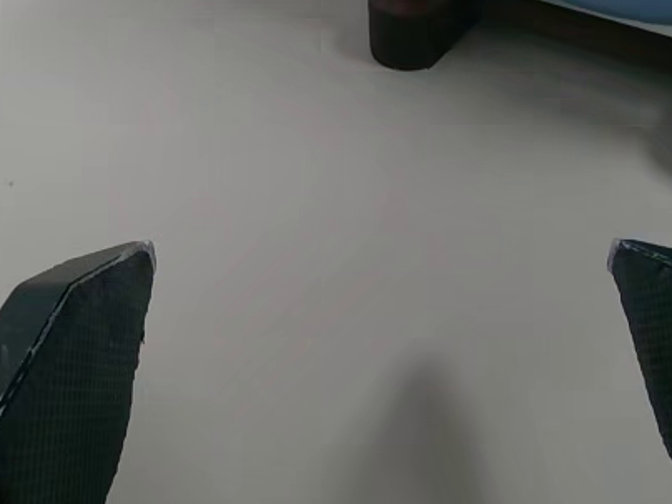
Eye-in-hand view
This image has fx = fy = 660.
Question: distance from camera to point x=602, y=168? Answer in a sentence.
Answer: Along the camera's viewing axis, point x=602, y=168 is 173 millimetres out.

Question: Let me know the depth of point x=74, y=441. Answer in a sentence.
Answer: Point x=74, y=441 lies at roughly 72 millimetres from the camera.

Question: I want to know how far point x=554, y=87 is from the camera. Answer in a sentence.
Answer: Point x=554, y=87 is at a depth of 197 millimetres.

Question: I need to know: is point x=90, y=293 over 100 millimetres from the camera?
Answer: no

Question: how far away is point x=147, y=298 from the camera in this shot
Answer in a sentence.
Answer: Seen from the camera, point x=147, y=298 lies at a depth of 98 millimetres.

